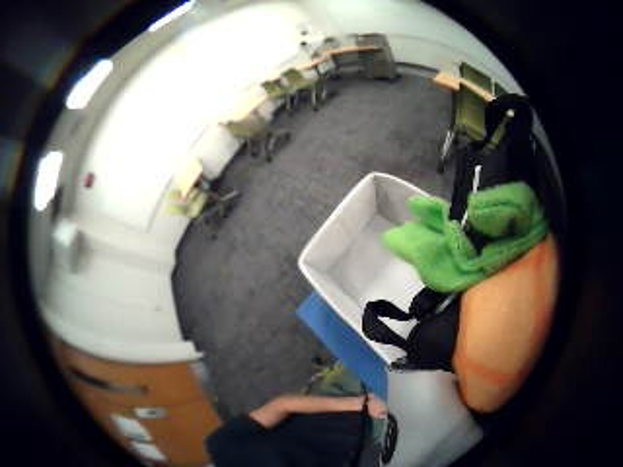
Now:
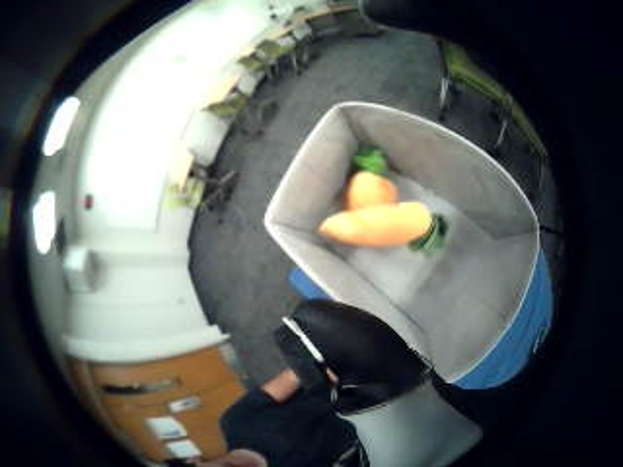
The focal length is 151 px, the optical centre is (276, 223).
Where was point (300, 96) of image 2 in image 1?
[313, 133]
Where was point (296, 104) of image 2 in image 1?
[308, 139]
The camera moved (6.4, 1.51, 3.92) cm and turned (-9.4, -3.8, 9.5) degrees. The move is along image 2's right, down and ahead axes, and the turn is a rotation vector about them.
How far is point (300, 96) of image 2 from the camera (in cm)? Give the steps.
Match in image 1: (313, 133)
Lens distortion: too large to triangulate
Estimated depth: about 135.9 cm
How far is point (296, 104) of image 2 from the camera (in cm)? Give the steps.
Match in image 1: (308, 139)
Lens distortion: too large to triangulate
Estimated depth: about 137.2 cm
